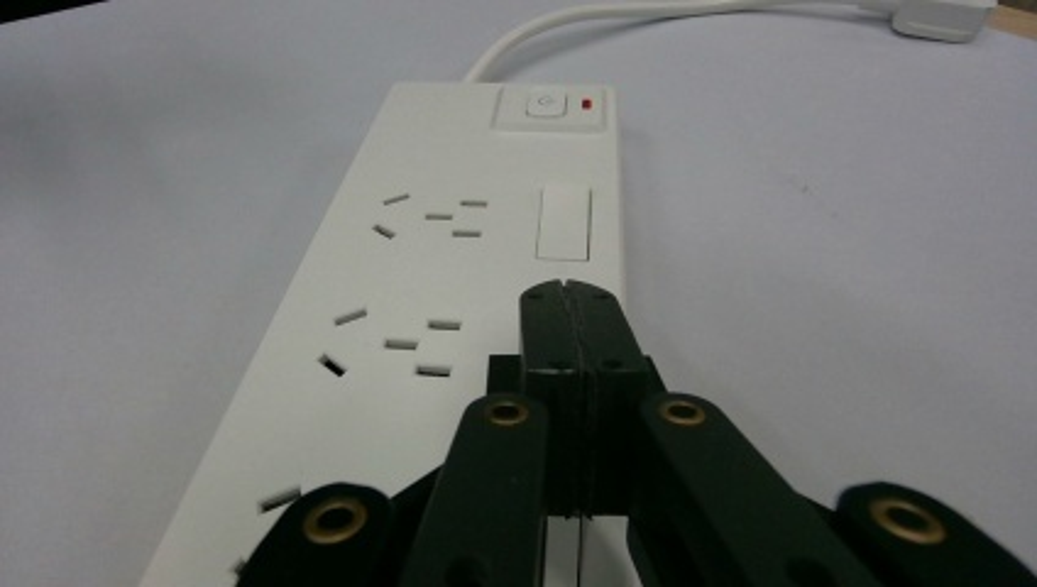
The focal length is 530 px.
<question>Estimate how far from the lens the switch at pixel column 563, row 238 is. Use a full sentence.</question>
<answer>Relative to the camera, the switch at pixel column 563, row 238 sits at a depth of 14.1 centimeters.</answer>
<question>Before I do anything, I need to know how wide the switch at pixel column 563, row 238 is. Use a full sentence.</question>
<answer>The switch at pixel column 563, row 238 is roughly 1.3 centimeters across.</answer>
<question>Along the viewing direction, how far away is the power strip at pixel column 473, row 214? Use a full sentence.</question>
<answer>From the viewpoint of this photo, the power strip at pixel column 473, row 214 is 15.0 centimeters away.</answer>
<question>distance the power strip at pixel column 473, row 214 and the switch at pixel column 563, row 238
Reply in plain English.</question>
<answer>Straight-line distance, the power strip at pixel column 473, row 214 to the switch at pixel column 563, row 238: 2.7 centimeters.</answer>
